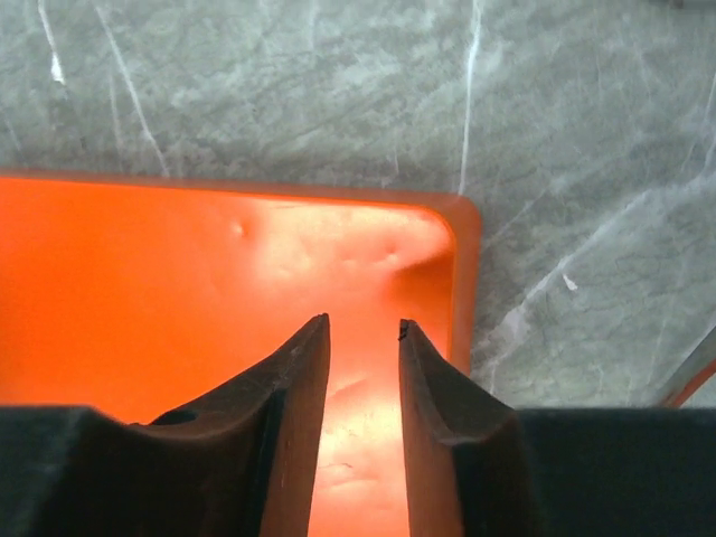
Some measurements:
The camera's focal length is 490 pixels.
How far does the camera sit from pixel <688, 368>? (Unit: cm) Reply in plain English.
Depth: 20.1 cm.
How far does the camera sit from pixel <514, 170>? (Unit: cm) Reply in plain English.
Depth: 21.1 cm.
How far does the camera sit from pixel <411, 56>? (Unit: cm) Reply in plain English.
Depth: 21.7 cm.
